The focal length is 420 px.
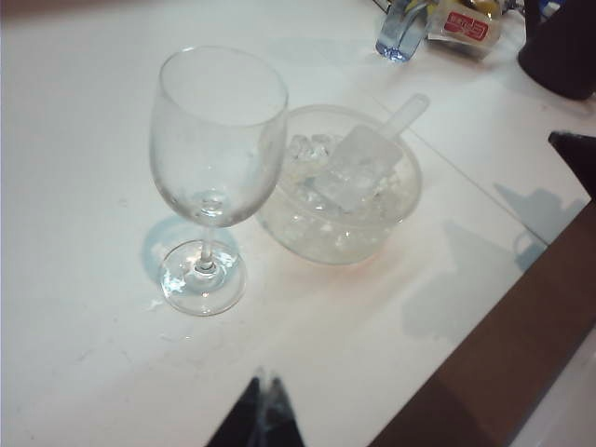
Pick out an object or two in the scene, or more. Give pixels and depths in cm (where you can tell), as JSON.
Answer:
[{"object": "ice shovel", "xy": [358, 168], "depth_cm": 42.3}, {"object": "glass", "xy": [219, 140]}]

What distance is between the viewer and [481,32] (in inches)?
27.41

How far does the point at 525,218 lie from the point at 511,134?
169 millimetres

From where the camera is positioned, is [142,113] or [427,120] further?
[427,120]

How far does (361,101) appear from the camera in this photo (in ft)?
1.910

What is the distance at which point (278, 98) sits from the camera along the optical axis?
0.771 ft

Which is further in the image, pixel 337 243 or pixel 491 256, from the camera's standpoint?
pixel 491 256

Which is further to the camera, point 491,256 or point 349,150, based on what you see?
point 491,256

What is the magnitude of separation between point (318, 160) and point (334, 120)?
5.2 cm

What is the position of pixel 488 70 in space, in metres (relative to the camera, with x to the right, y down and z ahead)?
(0.313, -0.266, 0.731)

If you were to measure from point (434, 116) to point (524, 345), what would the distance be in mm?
334

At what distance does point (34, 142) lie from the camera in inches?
16.01

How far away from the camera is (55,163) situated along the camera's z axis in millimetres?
399

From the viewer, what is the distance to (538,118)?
673 mm

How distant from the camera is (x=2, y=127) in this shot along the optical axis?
40.8 centimetres

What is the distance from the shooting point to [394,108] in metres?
0.592

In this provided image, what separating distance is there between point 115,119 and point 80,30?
16.5 cm

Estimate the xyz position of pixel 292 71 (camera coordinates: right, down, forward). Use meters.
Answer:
(-0.018, -0.211, 0.583)
